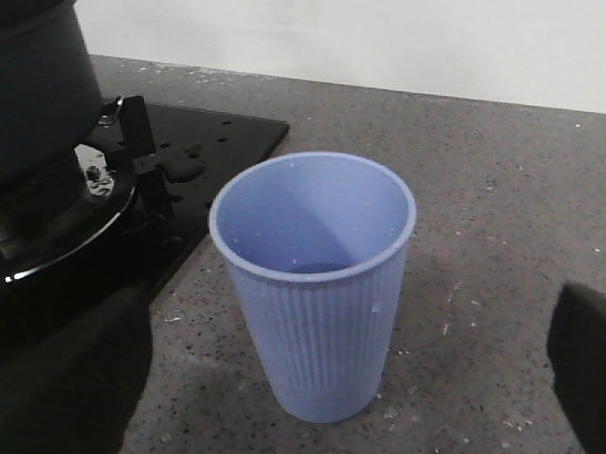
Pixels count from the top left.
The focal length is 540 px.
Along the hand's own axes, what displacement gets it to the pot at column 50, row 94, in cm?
Left 17.5 cm / up 0.4 cm / forward 21.0 cm
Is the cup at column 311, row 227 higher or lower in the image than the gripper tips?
Higher
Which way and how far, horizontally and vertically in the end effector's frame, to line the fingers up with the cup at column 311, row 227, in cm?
Left 2.4 cm / down 4.8 cm
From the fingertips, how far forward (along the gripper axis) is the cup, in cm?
14.6 cm
